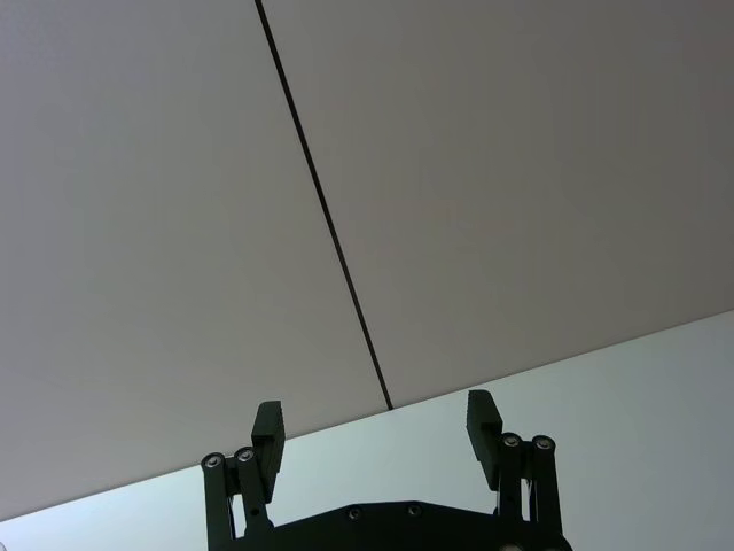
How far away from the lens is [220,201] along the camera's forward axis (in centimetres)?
33.4

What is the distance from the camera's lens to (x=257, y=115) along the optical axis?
0.31 m

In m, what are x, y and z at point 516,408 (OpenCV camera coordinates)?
(0.134, 0.116, 0.396)

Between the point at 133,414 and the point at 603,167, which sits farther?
the point at 133,414

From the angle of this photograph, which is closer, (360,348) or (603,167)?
(603,167)

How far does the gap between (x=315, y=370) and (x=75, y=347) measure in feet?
0.67

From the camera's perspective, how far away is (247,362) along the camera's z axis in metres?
0.40

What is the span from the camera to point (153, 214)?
0.34m

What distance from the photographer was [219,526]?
0.403ft

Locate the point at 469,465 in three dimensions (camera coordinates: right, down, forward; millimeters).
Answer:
(85, 153, 363)

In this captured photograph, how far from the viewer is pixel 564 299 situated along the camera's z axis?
392 millimetres

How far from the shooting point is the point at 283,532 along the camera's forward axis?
0.11 meters

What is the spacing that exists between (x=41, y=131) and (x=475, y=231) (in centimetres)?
32.0

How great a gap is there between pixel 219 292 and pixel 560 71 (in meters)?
0.30

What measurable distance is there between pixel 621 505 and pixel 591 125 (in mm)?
271

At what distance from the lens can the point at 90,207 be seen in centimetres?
32.9

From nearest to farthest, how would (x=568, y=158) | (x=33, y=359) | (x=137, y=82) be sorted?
(x=137, y=82)
(x=568, y=158)
(x=33, y=359)

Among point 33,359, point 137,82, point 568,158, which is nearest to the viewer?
point 137,82

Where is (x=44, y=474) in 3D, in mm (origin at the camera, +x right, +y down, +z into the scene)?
(-309, 192, 432)

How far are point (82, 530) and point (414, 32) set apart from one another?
50.4 cm

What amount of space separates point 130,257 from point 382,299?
20.1cm

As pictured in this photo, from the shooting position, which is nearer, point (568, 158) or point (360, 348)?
point (568, 158)

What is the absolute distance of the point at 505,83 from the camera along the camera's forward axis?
1.028 feet
